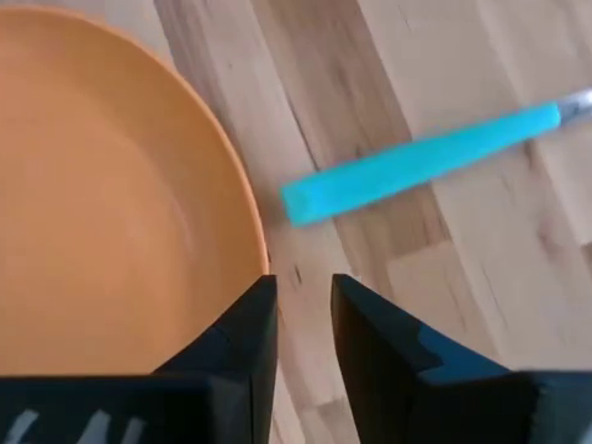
please estimate depth for the teal-handled spoon at <423, 153>
Options: 168 millimetres | 95 millimetres
Answer: 168 millimetres
Check whether the distance from the camera to the point at <74, 183> exceeds 500 millimetres.
Options: No | Yes
Answer: No
distance from camera to the point at <65, 95>?
Options: 60 millimetres | 106 millimetres | 34 millimetres | 188 millimetres
Answer: 188 millimetres
From the viewpoint of this shot, is the point at <475, 33> under 100 millimetres away?
Options: No | Yes
Answer: No
Find the distance between the point at <301, 183> and the camera.
Options: 357 millimetres | 170 millimetres
Answer: 170 millimetres
